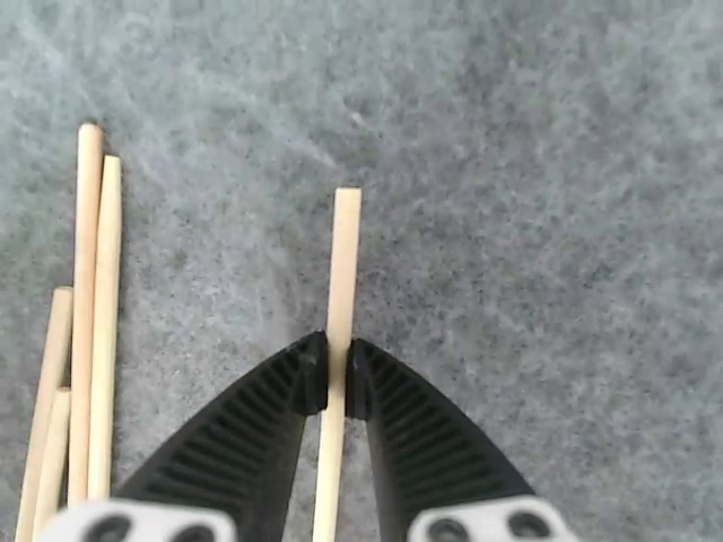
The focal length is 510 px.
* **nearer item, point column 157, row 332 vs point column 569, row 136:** Point column 569, row 136.
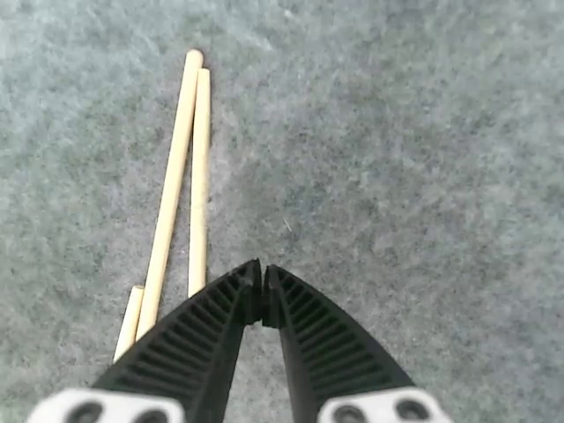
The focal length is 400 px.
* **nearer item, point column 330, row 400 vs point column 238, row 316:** Point column 330, row 400.
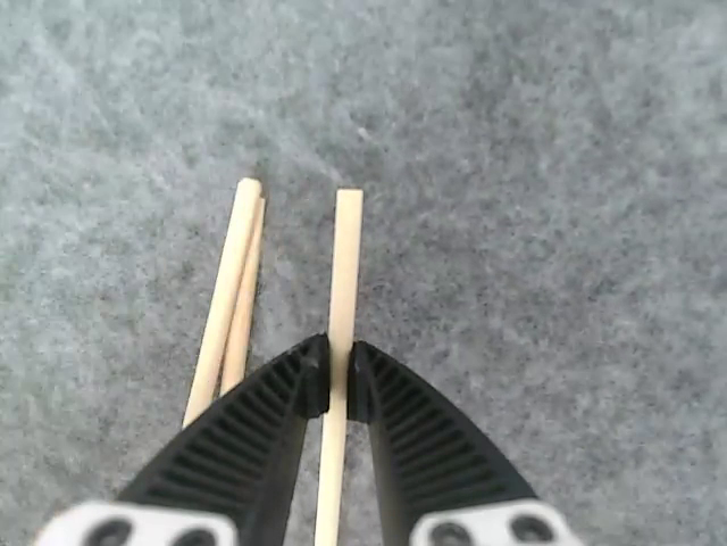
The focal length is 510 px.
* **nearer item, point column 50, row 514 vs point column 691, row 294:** Point column 691, row 294.
